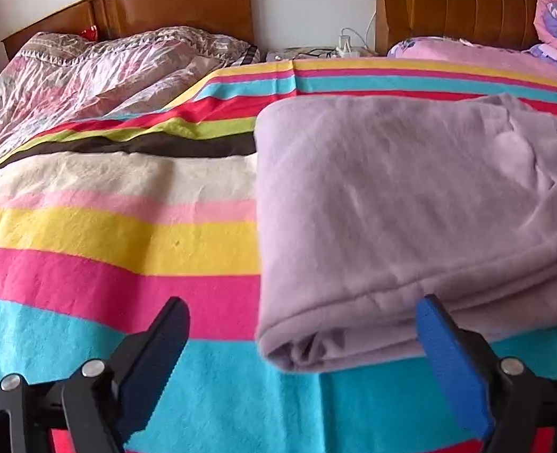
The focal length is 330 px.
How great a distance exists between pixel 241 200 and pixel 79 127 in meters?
0.301

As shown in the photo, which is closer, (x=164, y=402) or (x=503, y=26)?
(x=164, y=402)

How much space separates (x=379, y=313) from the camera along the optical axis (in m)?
0.113

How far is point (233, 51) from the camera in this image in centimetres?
123.8

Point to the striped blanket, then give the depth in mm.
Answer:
(93, 237), 200 mm

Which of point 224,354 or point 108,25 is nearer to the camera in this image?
point 224,354

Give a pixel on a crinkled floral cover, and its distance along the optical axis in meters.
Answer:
(66,89), 1.086 meters

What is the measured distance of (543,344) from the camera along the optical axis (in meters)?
0.124

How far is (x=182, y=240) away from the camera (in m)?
0.209

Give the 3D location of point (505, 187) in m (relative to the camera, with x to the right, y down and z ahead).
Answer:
(0.128, -0.021, 0.153)

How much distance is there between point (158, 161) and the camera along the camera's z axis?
0.905ft

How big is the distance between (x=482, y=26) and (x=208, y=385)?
5.947 feet

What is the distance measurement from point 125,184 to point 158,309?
124 mm

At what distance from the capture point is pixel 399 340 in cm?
12.4

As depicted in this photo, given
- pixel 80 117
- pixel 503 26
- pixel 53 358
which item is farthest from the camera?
pixel 503 26

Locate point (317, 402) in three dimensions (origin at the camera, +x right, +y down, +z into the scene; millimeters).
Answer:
(15, 77, 128)

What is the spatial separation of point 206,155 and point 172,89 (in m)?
0.797

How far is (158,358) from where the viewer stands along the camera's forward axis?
88 mm

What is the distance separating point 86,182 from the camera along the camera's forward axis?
24.6 centimetres
